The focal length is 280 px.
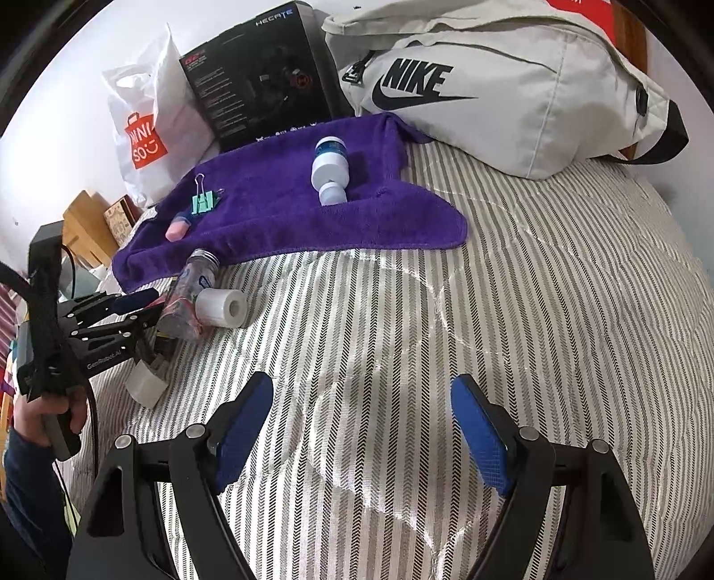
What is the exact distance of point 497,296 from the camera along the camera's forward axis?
6.34 inches

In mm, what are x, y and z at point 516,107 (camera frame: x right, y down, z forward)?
(131, -167, 161)

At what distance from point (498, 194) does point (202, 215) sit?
346mm

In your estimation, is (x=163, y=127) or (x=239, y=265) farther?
(x=163, y=127)

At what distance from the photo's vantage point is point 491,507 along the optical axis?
96mm

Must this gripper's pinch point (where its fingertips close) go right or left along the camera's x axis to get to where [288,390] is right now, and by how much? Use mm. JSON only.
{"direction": "left", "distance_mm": 46}

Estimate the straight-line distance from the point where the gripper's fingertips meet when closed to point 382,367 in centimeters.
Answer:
2.6

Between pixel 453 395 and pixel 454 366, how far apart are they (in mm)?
37

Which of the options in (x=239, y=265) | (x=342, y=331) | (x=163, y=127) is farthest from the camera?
(x=163, y=127)

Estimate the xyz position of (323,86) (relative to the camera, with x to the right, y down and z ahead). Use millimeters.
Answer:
(-57, -318, 306)

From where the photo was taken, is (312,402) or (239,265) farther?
(239,265)

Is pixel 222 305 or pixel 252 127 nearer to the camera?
pixel 222 305

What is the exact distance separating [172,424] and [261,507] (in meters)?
0.097

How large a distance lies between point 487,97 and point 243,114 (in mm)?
365

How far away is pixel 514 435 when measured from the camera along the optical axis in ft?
0.225

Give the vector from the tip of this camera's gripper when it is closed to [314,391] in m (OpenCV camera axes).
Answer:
(-0.029, 0.015, 0.024)

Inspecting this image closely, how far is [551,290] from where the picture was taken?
153 mm

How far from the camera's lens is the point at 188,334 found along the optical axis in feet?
0.596

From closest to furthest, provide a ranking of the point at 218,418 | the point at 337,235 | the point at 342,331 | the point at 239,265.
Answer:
the point at 218,418 < the point at 342,331 < the point at 337,235 < the point at 239,265

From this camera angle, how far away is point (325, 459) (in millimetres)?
128

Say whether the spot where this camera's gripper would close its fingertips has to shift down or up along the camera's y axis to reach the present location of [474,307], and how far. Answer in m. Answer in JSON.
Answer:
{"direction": "up", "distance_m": 0.034}

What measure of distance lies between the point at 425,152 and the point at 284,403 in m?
0.292

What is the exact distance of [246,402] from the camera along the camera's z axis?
0.086 m

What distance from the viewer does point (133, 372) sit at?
160 millimetres

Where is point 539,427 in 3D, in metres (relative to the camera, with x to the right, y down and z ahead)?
(0.094, 0.066, 0.112)

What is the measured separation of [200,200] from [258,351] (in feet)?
0.834

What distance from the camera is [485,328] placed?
15.1cm
